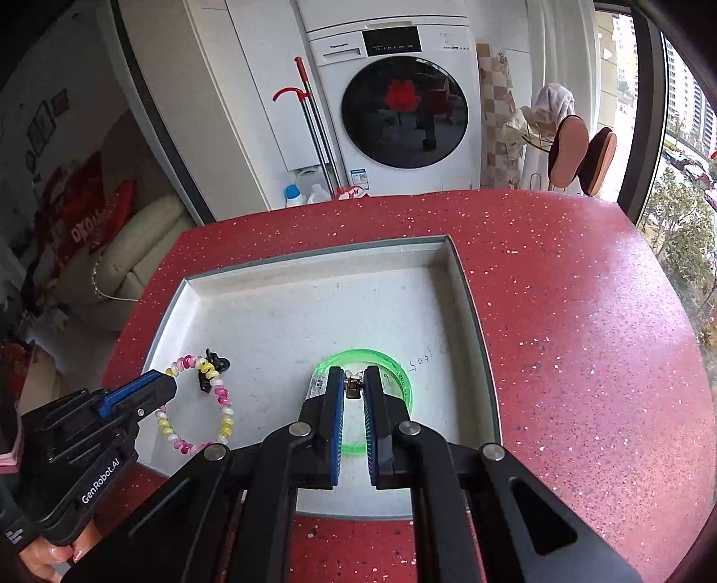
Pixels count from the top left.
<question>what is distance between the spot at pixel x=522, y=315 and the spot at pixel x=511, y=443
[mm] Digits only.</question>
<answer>108</answer>
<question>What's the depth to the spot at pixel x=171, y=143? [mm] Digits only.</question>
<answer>723</answer>
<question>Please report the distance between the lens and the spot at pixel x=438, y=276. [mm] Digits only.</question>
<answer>244</answer>
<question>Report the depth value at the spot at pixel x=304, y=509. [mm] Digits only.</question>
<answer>147</answer>
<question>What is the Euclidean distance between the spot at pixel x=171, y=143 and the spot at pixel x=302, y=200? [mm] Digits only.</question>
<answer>618</answer>
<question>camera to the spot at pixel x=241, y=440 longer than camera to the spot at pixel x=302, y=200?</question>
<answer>nope</answer>
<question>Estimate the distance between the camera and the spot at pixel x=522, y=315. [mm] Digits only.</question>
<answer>202</answer>
